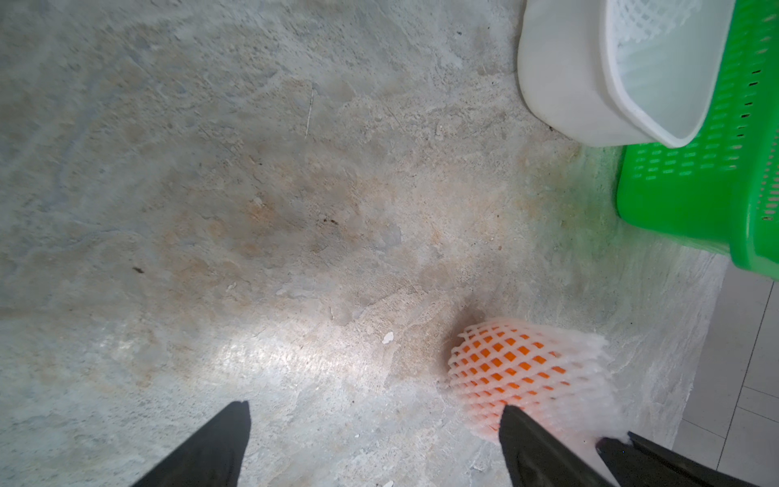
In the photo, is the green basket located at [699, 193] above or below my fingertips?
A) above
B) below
A)
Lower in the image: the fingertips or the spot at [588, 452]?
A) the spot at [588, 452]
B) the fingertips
A)
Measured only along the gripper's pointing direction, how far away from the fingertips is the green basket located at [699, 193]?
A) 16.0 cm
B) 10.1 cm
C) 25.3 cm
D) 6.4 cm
A)
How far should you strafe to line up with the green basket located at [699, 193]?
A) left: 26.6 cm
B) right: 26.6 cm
B)
